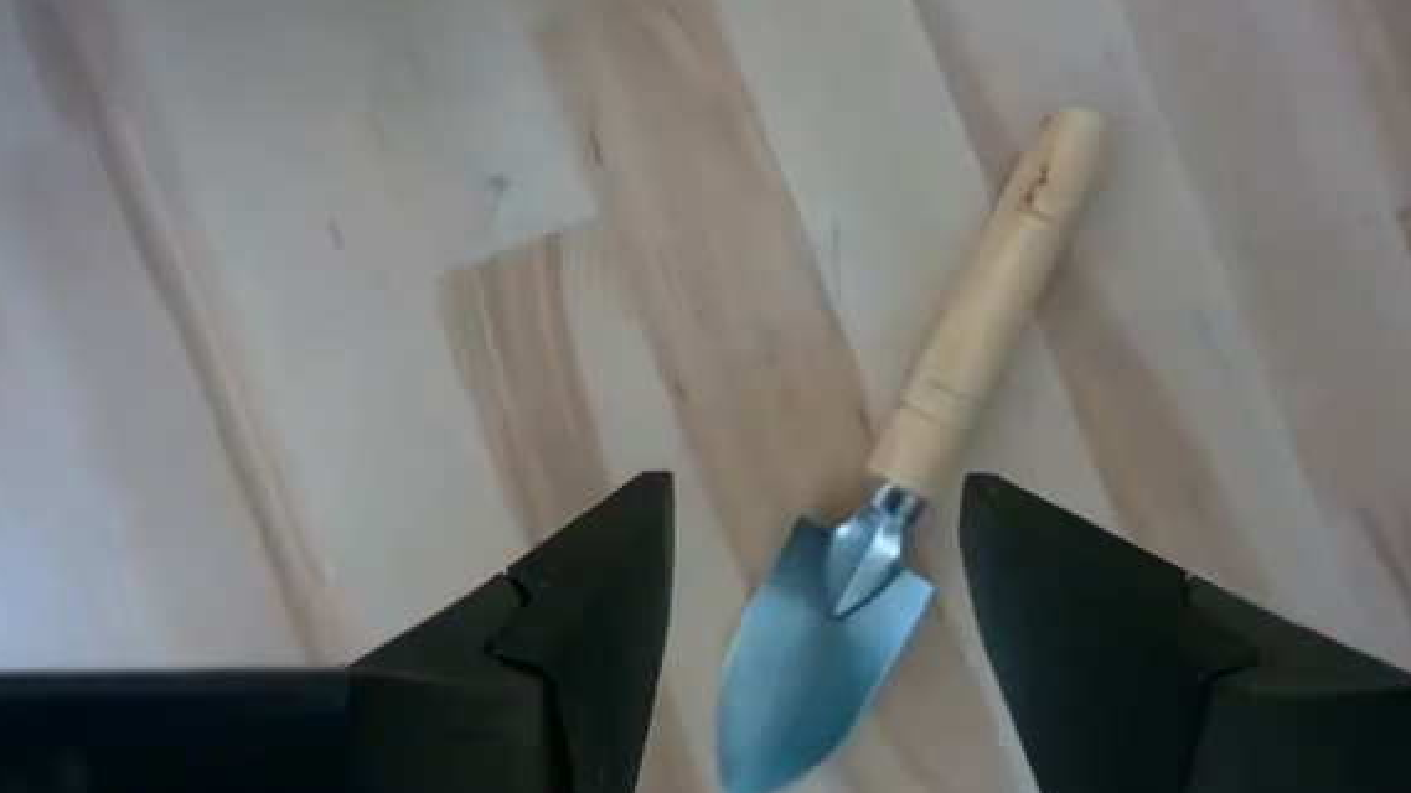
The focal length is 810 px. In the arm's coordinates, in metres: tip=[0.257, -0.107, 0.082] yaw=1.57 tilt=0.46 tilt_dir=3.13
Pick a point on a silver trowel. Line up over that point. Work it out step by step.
Silver trowel: at (822, 648)
Where the gripper would land: (792, 485)
Offset right in the image: about 0.006 m
Offset up in the image: about -0.036 m
Image right, in the arm's axes = (cos(yaw), sin(yaw)) = (cos(1.57), sin(1.57)) = (0.001, 1.000)
Image up, in the arm's axes = (-sin(yaw), cos(yaw)) = (-1.000, 0.001)
Move = offset right * image right + offset up * image up = 0.006 * (0.001, 1.000) + (-0.036) * (-1.000, 0.001) = (0.036, 0.006) m
New position = tip + move = (0.257, -0.107) + (0.036, 0.006) = (0.293, -0.101) m
Distance to move = sqrt(0.036^2 + 0.006^2) = 0.036 m
Lined up before moving (within 0.02 m)? 0.036 >= 0.02, so no
